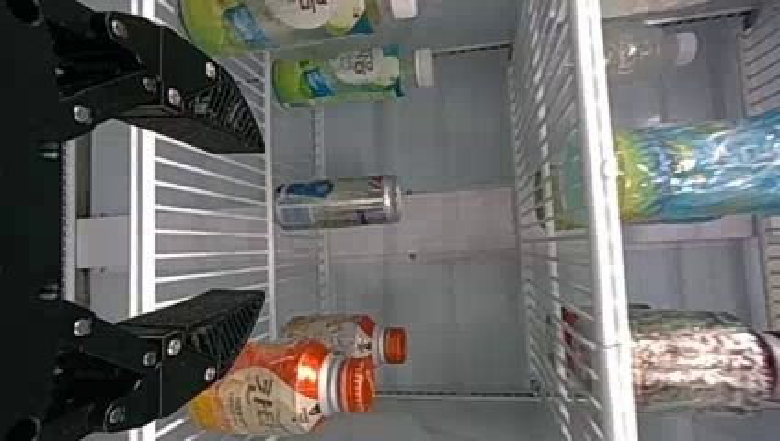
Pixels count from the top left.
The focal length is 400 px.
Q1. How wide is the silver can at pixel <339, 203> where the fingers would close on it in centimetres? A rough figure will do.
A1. 5 cm.

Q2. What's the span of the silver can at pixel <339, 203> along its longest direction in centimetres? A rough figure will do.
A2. 13 cm.

